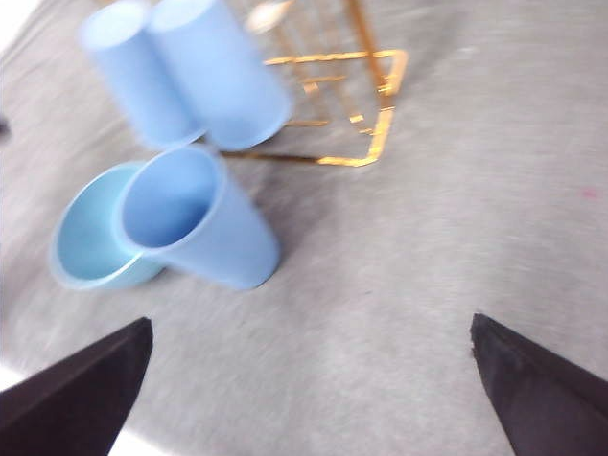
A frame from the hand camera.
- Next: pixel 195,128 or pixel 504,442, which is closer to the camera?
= pixel 504,442
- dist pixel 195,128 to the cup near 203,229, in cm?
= 17.1
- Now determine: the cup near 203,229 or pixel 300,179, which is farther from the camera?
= pixel 300,179
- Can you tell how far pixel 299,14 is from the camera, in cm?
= 49.5
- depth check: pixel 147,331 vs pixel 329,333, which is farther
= pixel 329,333
